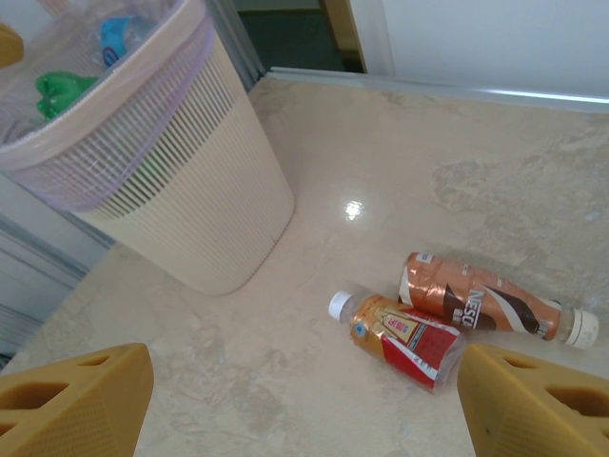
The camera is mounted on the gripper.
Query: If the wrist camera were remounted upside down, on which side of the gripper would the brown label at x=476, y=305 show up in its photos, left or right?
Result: left
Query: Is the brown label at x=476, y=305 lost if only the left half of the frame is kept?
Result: yes
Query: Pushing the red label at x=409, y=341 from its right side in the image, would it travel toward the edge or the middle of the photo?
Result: the middle
